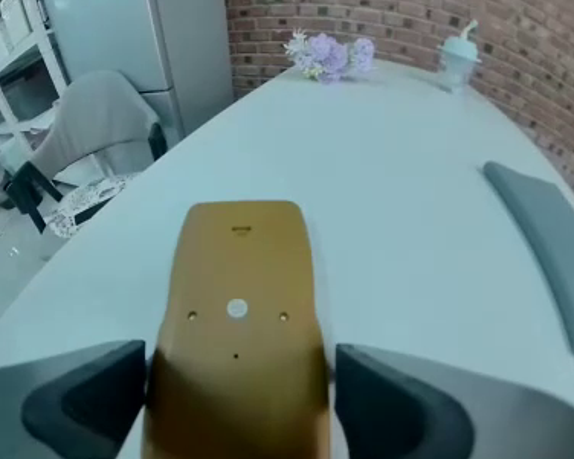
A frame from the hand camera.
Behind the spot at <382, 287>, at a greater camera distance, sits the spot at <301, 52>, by 9.5 in.
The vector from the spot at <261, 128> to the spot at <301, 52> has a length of 9.6 in.
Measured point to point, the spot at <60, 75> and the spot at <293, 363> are 49.3 in apart.
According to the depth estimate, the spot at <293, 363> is 3.1 in from the camera.
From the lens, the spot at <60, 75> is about 22.1 in away.
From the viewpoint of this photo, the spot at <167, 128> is 28.7 in away.
